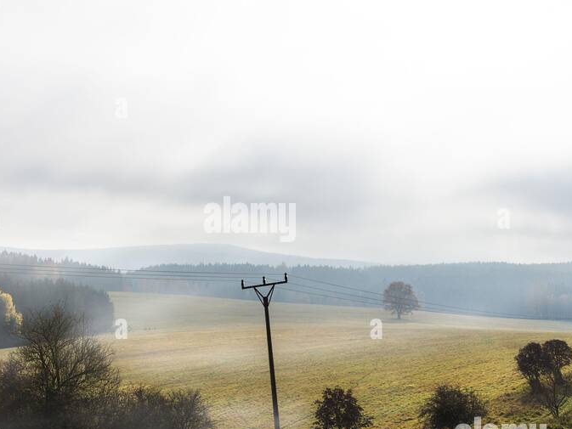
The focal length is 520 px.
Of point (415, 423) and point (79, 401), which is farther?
point (415, 423)

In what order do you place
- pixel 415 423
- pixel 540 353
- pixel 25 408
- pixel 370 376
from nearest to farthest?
pixel 25 408 → pixel 415 423 → pixel 540 353 → pixel 370 376

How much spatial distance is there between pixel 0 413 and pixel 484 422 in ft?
127

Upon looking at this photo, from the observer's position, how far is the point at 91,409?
101 feet

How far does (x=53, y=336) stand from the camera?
110 feet

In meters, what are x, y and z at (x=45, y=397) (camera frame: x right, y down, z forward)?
(-15.27, 11.62, 31.28)

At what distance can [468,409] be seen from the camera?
143 ft

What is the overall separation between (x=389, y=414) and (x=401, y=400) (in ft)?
19.7

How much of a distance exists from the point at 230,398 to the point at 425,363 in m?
33.8

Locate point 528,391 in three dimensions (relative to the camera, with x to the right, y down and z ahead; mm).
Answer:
(25446, 18812, 55836)

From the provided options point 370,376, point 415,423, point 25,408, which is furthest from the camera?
point 370,376

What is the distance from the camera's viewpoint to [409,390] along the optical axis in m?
62.9

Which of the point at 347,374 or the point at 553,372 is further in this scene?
the point at 347,374

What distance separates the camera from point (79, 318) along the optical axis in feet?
127

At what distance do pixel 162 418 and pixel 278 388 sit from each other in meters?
38.5

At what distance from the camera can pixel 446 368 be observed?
2954 inches

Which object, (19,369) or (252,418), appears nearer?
(19,369)

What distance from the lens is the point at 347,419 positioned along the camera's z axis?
136ft

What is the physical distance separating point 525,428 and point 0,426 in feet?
125

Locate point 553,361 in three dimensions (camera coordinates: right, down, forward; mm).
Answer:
(28824, 16078, 57704)

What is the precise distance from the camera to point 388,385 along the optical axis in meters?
66.9

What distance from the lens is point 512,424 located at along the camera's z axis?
43.6 metres

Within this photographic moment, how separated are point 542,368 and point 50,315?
49727 millimetres
